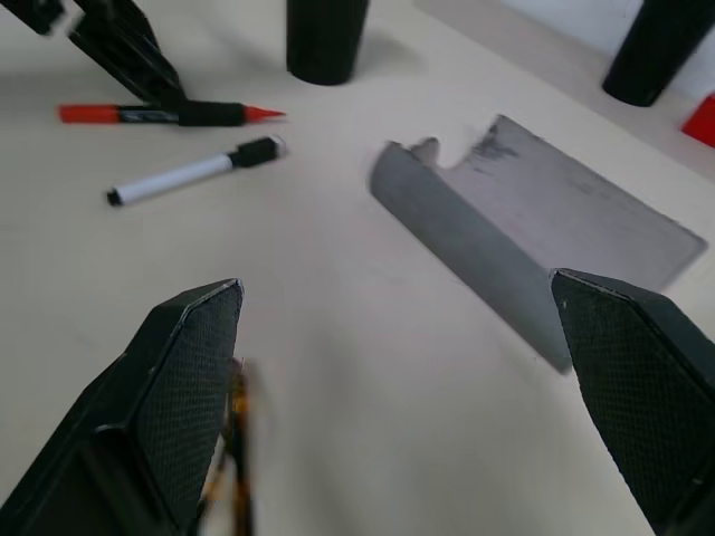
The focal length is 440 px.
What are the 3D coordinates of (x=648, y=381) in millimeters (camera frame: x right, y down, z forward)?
(46, 18, 68)

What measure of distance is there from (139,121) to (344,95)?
0.155 meters

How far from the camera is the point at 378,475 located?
15.2 cm

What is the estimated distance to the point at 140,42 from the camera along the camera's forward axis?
0.258m

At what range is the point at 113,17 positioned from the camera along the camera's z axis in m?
0.241

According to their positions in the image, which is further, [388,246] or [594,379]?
[388,246]

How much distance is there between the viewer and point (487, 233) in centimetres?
21.4

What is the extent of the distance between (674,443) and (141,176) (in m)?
0.250

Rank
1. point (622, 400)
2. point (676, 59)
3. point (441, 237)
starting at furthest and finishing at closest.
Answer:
point (676, 59)
point (441, 237)
point (622, 400)

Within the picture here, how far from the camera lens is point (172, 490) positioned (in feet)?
0.211

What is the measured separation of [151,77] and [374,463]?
253 millimetres

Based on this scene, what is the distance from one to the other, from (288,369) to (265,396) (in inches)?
0.57

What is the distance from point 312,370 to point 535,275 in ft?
0.360

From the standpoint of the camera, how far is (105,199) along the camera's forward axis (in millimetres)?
222

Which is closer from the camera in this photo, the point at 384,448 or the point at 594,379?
the point at 594,379

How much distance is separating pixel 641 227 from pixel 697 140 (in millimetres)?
275

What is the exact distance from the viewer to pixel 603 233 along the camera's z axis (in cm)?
25.9

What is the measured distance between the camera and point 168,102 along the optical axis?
275mm

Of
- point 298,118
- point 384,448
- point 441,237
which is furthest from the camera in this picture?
point 298,118

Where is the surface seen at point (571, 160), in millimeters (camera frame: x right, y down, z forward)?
(135, -66, 270)

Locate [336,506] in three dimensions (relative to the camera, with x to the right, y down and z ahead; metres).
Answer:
(-0.005, 0.078, 0.144)

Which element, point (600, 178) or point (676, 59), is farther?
point (676, 59)

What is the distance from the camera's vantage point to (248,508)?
0.457ft
